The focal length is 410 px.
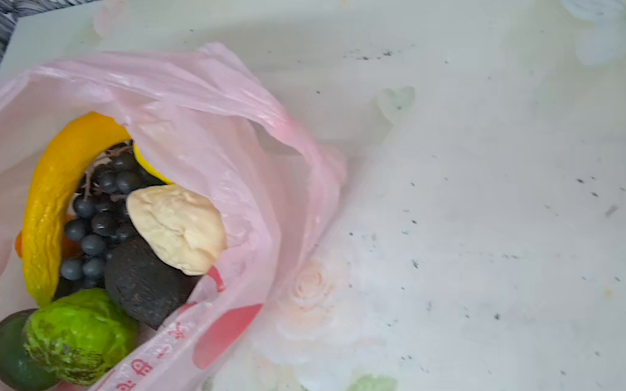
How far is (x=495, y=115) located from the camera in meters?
0.293

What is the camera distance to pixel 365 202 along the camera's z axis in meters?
0.321

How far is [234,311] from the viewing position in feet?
0.918

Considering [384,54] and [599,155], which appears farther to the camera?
[384,54]

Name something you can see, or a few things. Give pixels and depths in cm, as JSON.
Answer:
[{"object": "darker green round fruit", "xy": [8, 358], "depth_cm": 36.7}]

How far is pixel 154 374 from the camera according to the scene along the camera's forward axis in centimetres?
28.8

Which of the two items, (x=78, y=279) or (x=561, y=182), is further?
(x=78, y=279)

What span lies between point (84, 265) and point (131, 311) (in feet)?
0.225

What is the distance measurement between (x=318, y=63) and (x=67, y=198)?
0.759ft

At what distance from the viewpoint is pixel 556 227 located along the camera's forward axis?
0.808 ft

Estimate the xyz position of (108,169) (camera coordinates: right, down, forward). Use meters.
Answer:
(-0.159, -0.017, 0.371)

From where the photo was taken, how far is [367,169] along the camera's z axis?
0.331 meters

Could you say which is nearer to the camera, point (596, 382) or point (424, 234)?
point (596, 382)

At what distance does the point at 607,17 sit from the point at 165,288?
38.2 cm

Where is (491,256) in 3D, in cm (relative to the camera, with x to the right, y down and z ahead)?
(12.4, 3.9, 26.0)

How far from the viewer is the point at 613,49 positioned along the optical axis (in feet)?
0.874

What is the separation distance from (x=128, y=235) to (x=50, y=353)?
9.5 centimetres

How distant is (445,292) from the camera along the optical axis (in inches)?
10.55
